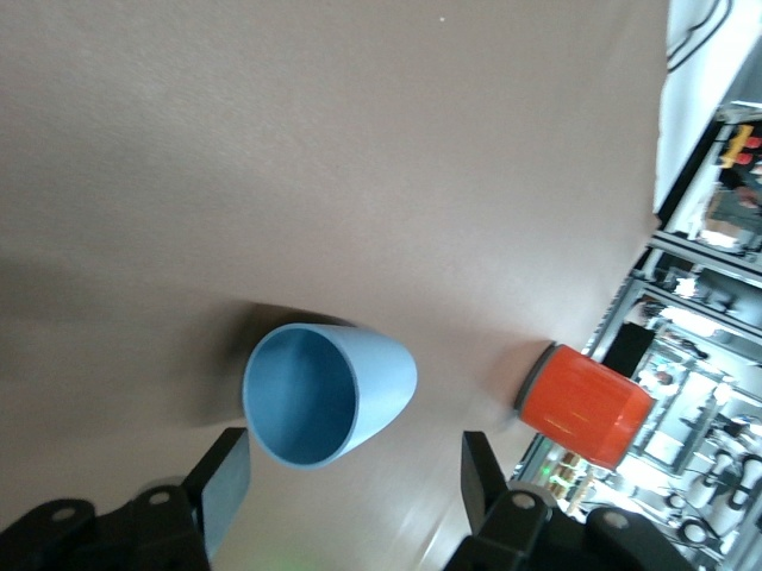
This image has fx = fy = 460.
Since the orange can @ column 573, row 399 won't move, the light-blue cup @ column 324, row 386 must go to the right in the image to meet it.
the orange can @ column 573, row 399 is the destination; in depth from the camera, the light-blue cup @ column 324, row 386 goes farther
